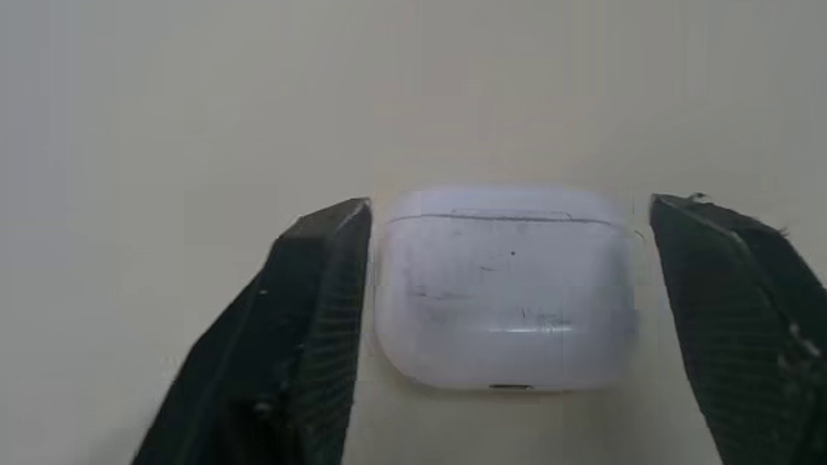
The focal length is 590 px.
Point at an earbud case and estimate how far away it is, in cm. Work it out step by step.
Pixel: (504, 285)
Endpoints: (375, 288), (633, 288)
Span in pixels = 633 - 375 = 258 px
Actual span ≈ 4.7 cm
Depth = focal length * actual span / span in pixels = 590 * 4.7 / 258 = 10.7 cm
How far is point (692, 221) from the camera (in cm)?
8.6
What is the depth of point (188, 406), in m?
0.060
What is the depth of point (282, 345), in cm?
6.3
